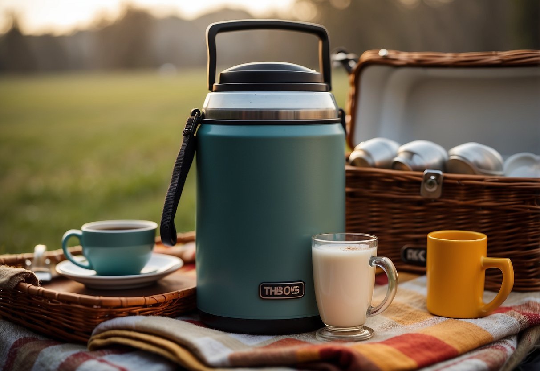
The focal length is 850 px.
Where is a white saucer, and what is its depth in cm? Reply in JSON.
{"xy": [122, 281], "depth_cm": 100.5}
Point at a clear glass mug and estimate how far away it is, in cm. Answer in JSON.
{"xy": [348, 284], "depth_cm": 90.1}
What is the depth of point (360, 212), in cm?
118.7
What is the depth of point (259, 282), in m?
0.919
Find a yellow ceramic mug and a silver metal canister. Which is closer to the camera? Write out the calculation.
Yellow ceramic mug: at (462, 274), depth ≈ 96.6 cm
Silver metal canister: at (474, 160), depth ≈ 112.5 cm
Compare the depths: 96.6 < 112.5
Answer: yellow ceramic mug
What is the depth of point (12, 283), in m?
0.964
